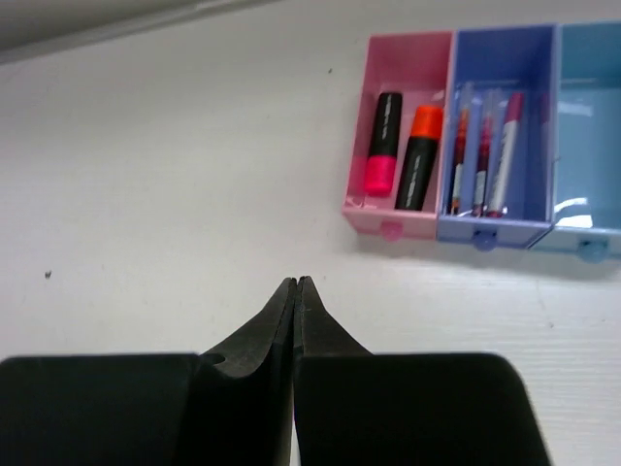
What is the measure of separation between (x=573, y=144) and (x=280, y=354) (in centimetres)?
35.9

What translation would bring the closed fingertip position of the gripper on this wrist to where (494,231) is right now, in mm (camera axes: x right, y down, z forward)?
(143, -22, 139)

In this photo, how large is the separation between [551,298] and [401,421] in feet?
1.114

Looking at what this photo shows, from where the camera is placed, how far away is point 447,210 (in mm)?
344

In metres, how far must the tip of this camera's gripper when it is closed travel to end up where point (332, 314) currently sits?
0.217

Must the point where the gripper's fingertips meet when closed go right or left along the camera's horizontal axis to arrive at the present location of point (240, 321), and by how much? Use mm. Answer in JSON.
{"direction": "left", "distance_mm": 67}

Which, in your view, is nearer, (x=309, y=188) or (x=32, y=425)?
(x=32, y=425)

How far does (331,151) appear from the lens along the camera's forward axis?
0.400 meters

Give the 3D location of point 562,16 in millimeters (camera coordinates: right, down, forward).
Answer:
(240, -210, 365)

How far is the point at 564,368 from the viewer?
296mm

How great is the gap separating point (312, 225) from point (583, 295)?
0.784 feet

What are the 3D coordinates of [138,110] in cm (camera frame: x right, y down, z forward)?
(-22.6, -16.3, 49.5)

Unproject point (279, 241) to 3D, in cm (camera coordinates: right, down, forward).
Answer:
(-3.3, 0.6, 39.1)

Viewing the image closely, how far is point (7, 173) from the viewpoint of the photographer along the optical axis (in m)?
0.539

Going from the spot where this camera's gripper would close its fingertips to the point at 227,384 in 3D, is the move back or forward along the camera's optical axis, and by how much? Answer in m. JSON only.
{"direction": "back", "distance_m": 0.106}

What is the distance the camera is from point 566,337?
0.988ft

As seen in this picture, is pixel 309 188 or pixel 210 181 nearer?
pixel 309 188

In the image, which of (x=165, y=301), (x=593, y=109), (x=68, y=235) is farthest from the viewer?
(x=68, y=235)

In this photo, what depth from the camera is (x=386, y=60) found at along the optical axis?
0.357 metres

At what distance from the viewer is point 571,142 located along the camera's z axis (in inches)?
13.01

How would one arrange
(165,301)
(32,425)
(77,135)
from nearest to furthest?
(32,425) → (165,301) → (77,135)

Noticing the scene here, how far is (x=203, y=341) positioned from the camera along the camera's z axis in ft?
1.275

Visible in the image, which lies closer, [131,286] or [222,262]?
[222,262]

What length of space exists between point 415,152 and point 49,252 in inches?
17.97

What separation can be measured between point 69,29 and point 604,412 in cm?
82.1

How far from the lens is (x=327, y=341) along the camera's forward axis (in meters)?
0.085

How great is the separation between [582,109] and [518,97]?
54mm
